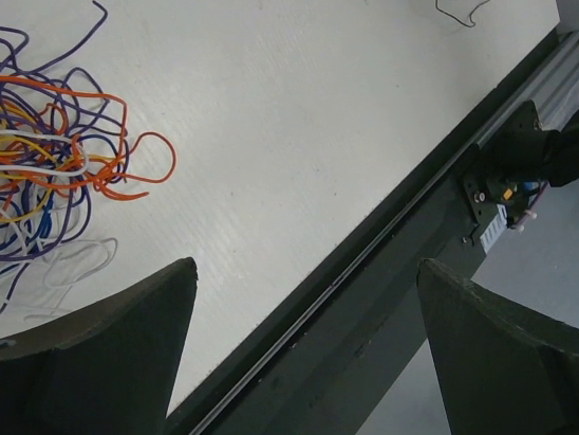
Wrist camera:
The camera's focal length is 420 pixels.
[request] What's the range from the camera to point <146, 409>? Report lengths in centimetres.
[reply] 10.6 centimetres
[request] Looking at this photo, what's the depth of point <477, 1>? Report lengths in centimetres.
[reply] 48.1 centimetres
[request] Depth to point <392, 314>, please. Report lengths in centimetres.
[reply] 42.1 centimetres
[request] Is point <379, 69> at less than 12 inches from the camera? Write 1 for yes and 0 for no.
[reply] 0
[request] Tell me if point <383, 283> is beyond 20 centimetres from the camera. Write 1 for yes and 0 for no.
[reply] 1
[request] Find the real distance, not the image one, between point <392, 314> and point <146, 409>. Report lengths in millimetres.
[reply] 350 millimetres
